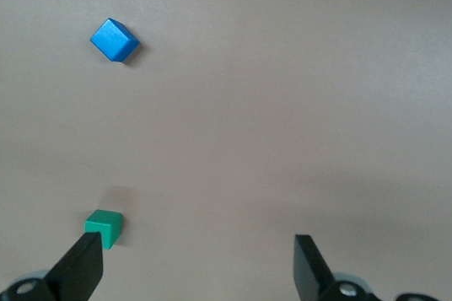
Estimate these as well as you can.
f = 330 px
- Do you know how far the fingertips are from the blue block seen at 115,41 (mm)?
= 436
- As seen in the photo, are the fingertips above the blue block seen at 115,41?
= no
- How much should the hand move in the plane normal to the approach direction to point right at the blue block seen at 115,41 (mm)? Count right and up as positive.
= -158, 148
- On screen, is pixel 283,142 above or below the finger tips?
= above
